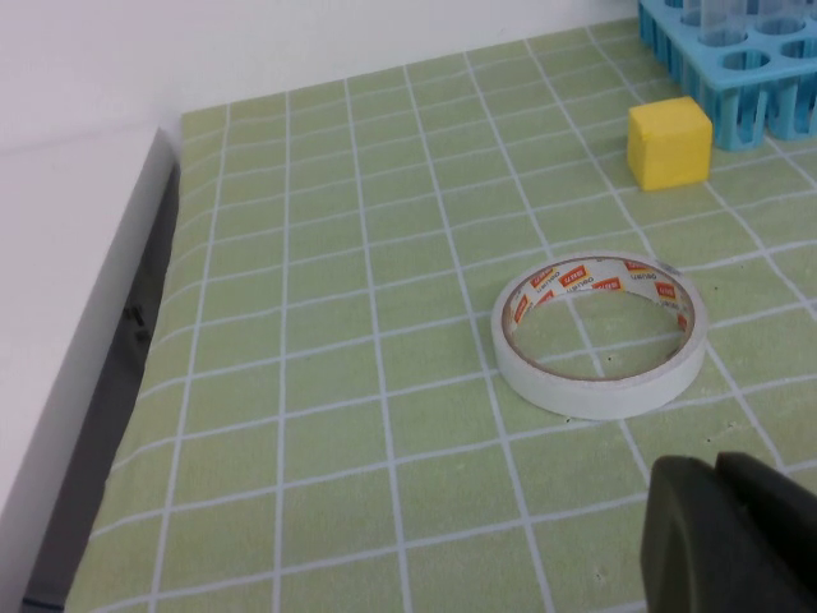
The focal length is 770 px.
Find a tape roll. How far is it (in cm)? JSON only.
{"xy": [603, 271], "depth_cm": 39.4}
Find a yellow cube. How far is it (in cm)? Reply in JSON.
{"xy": [670, 130], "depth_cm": 43.8}
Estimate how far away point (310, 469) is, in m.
0.345
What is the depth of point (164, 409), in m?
0.393
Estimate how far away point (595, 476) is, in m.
0.315
